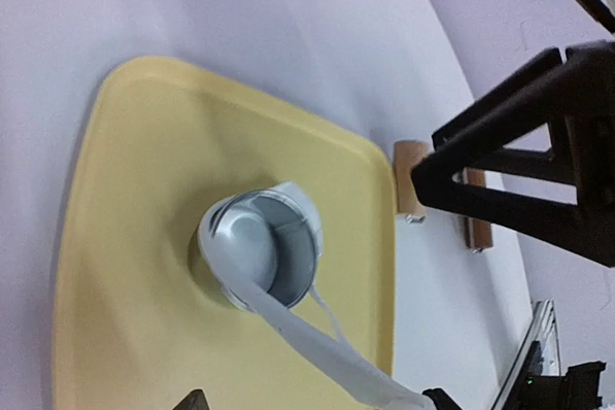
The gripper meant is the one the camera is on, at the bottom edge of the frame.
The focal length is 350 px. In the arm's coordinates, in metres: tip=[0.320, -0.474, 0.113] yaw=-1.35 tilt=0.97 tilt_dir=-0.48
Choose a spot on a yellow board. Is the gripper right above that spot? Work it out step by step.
Yellow board: at (181, 137)
Spot straight below the gripper: (322, 407)
Offset right in the picture ≈ -0.016 m
Offset up in the picture ≈ 0.120 m
Picture right, in the arm's axes = (cos(yaw), sin(yaw)) = (cos(-1.35), sin(-1.35)) = (0.219, -0.976)
Picture up, in the arm's axes = (-sin(yaw), cos(yaw)) = (0.976, 0.219)
Move = offset right * picture right + offset up * picture up = -0.016 * (0.219, -0.976) + 0.120 * (0.976, 0.219) = (0.114, 0.042) m
Goal = tip + move = (0.320, -0.474) + (0.114, 0.042) = (0.434, -0.432) m
Length of the move = sqrt(0.114^2 + 0.042^2) = 0.121 m
Lined up (within 0.02 m)? 0.121 >= 0.02, so no
